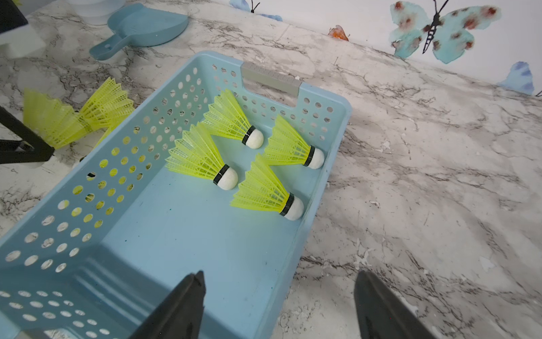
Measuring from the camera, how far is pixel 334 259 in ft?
0.823

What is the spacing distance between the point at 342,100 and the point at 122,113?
0.280 m

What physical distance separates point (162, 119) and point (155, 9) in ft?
1.195

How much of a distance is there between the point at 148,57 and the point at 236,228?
35.0 cm

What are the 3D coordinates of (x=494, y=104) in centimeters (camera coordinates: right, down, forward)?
(37.0, -10.1, 36.5)

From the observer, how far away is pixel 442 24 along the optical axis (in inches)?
14.33

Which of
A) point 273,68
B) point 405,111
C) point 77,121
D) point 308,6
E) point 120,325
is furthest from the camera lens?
point 308,6

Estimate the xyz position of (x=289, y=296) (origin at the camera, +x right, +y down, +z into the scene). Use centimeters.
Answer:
(1.9, 11.9, 23.5)

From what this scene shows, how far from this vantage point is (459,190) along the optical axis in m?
0.291

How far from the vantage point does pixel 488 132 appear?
0.337 meters

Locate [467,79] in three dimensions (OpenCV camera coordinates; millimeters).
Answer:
(353, -151, 395)

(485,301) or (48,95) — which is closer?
(485,301)

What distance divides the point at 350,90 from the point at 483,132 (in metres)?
0.206

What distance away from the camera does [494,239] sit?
262mm

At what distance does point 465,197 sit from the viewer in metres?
0.287

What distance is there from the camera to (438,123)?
1.132 feet

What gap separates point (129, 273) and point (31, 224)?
9.2cm

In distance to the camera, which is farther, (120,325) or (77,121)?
(77,121)

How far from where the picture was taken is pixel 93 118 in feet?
0.952

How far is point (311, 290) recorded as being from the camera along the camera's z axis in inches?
9.35

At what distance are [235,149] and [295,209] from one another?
0.118 m

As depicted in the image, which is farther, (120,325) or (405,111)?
(405,111)

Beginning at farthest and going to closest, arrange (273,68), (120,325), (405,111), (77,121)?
(273,68) > (405,111) > (77,121) > (120,325)
